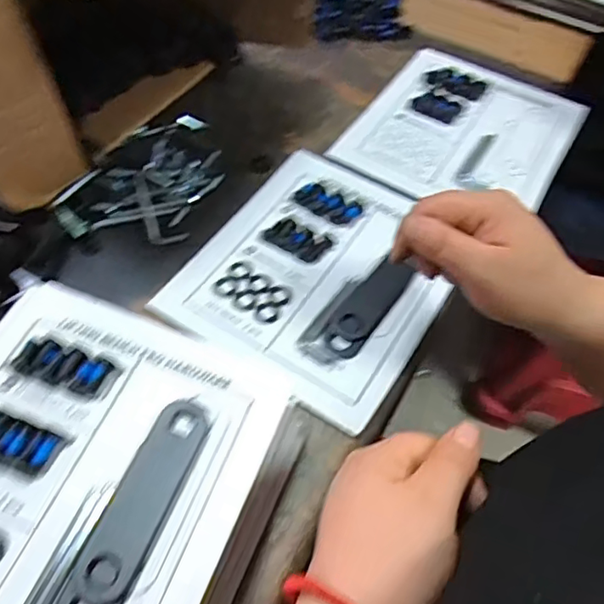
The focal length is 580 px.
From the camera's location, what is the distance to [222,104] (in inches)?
23.12

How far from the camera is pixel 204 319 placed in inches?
17.53

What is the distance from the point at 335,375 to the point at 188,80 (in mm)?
357

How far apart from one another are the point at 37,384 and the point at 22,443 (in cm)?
4.0

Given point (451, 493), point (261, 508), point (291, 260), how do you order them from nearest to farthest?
point (451, 493) < point (261, 508) < point (291, 260)

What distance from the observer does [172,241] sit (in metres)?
0.492

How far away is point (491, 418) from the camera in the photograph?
120.9cm

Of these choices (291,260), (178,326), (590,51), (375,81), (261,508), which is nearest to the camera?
(261,508)

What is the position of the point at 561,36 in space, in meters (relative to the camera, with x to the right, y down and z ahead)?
(0.325, -0.333, 0.734)

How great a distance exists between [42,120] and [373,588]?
0.405m

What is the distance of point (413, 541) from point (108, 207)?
0.388 meters

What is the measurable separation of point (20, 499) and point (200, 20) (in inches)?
18.93

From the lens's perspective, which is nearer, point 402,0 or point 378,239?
point 378,239

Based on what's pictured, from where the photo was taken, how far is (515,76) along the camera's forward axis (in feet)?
2.148

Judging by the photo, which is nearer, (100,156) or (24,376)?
(24,376)

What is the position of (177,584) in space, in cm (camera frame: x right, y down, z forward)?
(-6.5, 14.7, 30.1)

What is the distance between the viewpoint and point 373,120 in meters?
0.598

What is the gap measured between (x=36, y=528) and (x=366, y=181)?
1.278 feet

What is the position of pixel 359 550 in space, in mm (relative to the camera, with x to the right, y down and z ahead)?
(23, 102, 241)

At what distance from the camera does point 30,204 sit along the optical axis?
47.6 cm

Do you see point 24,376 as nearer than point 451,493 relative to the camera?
No

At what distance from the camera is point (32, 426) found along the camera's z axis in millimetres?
327

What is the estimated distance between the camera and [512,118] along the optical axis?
24.19 inches
